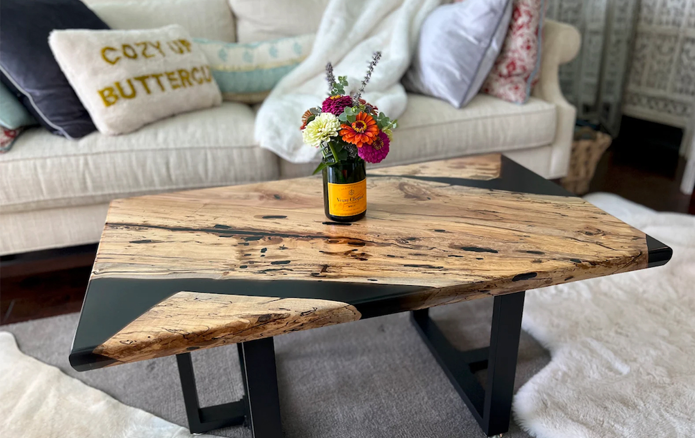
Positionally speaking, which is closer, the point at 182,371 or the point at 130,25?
the point at 182,371

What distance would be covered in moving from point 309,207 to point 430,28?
116cm

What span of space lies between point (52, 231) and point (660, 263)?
1693 mm

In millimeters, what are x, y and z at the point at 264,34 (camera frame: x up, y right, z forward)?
(765, -346, 2191)

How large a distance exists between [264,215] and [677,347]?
1.10 metres

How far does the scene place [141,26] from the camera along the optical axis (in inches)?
81.2

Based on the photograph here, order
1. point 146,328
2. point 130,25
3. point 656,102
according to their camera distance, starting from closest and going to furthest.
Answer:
1. point 146,328
2. point 130,25
3. point 656,102

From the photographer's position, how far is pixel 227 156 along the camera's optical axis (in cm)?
172

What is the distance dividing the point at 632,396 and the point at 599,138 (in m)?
1.35

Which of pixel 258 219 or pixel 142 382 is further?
pixel 142 382

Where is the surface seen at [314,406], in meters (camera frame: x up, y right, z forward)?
(-0.45, -0.08, 1.26)

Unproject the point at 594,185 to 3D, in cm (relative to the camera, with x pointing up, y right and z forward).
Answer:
(15, 115, 245)

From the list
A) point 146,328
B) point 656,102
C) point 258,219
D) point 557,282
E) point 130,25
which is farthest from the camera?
point 656,102

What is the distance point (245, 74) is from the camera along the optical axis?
207 cm

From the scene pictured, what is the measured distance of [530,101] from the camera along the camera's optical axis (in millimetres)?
2014

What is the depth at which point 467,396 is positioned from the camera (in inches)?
48.1

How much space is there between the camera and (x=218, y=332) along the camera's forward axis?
0.78 metres

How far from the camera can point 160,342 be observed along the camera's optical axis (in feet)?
2.48

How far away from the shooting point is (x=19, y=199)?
1.62m

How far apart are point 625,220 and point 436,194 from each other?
3.70ft

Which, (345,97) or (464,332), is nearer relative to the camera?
(345,97)

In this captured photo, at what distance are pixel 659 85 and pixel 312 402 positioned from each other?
2.50 m

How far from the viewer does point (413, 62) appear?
83.1 inches
